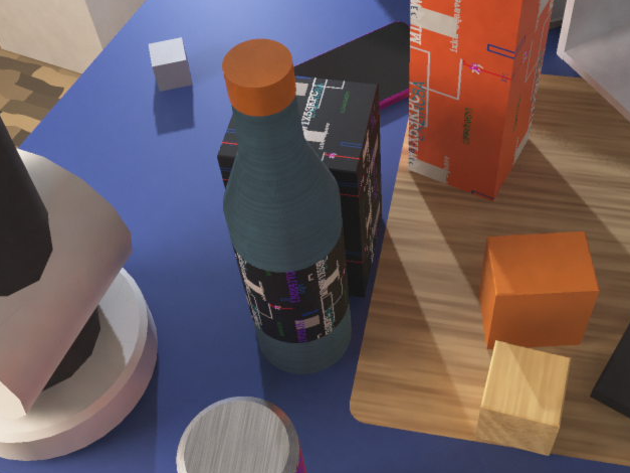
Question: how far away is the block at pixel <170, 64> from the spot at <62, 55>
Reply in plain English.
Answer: Close to 1.321 m.

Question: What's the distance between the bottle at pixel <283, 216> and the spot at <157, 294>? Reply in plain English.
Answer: 0.193 m or so.

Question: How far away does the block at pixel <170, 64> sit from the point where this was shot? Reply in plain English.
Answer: The depth is 0.673 m.

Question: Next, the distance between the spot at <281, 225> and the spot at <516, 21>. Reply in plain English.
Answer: Looks like 0.179 m.

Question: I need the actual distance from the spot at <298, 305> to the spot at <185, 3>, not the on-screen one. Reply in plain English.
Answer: They're about 0.384 m apart.

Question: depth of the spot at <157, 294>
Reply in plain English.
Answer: That's 0.580 m.

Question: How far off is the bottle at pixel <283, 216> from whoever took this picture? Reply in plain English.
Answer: Somewhere near 0.416 m.

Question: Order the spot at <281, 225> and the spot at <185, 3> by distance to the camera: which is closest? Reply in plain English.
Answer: The closer one is the spot at <281, 225>.

